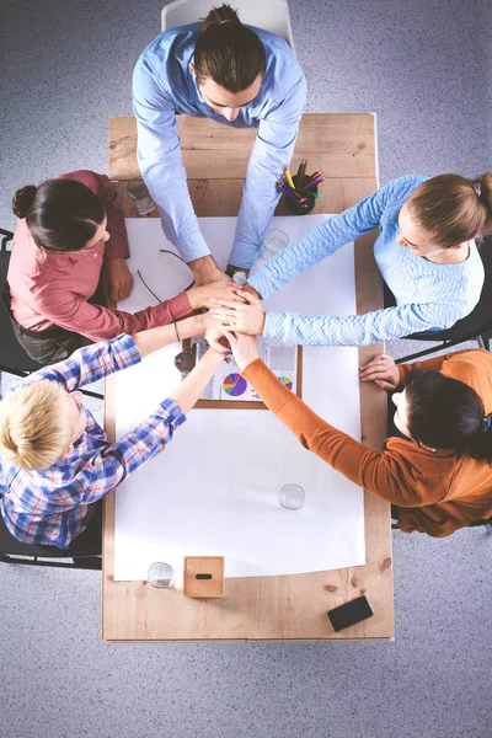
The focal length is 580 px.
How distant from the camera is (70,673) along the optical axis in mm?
2369

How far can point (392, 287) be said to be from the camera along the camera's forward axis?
5.81ft

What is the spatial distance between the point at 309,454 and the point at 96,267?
851 mm

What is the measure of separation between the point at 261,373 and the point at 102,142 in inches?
67.6

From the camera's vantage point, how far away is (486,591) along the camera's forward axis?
2.43 m

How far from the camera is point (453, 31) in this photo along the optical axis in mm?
2846

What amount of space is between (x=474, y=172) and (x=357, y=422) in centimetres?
167

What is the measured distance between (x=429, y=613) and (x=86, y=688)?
56.8 inches

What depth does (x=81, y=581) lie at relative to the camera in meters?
2.44

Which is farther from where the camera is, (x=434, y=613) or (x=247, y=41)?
(x=434, y=613)

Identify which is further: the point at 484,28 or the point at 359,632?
the point at 484,28

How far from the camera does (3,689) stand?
7.77ft

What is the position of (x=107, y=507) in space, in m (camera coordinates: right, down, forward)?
(-0.40, 0.40, 1.66)

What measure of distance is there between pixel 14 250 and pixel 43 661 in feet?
5.53

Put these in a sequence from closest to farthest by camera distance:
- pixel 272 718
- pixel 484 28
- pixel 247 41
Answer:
pixel 247 41 → pixel 272 718 → pixel 484 28

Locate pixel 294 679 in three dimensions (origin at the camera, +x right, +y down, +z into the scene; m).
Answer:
(0.20, 1.26, 2.35)

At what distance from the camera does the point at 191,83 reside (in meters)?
1.62

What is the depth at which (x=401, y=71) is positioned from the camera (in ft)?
9.23

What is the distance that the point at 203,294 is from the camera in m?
1.77

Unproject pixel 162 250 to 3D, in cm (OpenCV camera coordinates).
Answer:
(-26, -37, 183)

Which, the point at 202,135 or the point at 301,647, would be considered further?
the point at 301,647

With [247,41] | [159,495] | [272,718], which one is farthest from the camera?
[272,718]

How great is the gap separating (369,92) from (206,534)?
226cm
